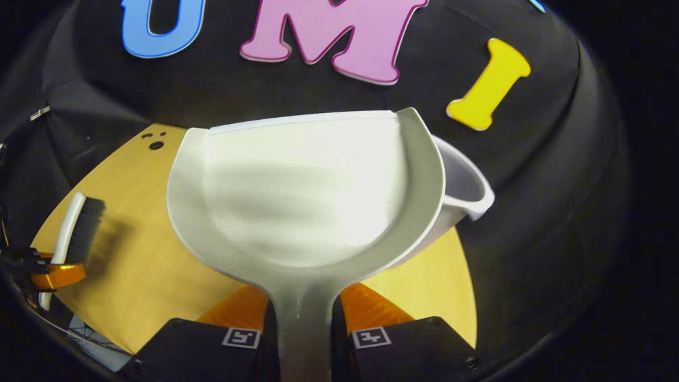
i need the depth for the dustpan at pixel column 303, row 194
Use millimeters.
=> 159 millimeters
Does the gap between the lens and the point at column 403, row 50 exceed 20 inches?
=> no
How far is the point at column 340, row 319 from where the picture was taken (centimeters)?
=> 8.6 centimeters
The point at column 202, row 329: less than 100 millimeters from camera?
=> yes
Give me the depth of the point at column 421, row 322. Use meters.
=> 0.072 meters
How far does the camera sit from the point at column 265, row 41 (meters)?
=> 0.245 meters
